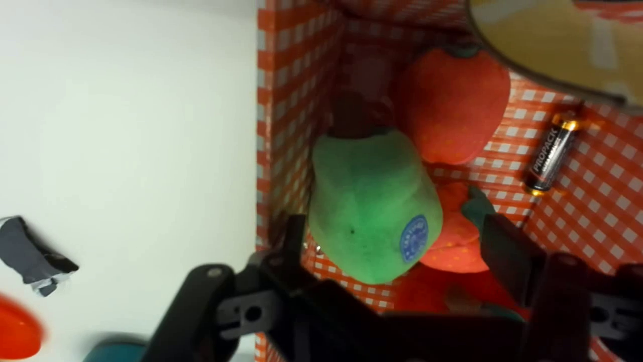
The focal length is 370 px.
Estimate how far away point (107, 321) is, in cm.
35.4
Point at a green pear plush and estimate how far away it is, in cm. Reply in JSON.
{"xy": [374, 210], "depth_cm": 14.9}
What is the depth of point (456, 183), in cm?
20.8
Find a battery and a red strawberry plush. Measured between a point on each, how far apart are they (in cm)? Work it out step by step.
Battery: pixel (552, 153), depth ≈ 19.9 cm
Red strawberry plush: pixel (455, 254), depth ≈ 19.1 cm
Difference in the image plane ≈ 7.6 cm
Depth difference = 19.9 − 19.1 = 0.8 cm
Straight-line distance = √(difference in the image plane² + depth difference²) = √(7.6² + 0.8²) = 7.6 cm
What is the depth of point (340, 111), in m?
0.148
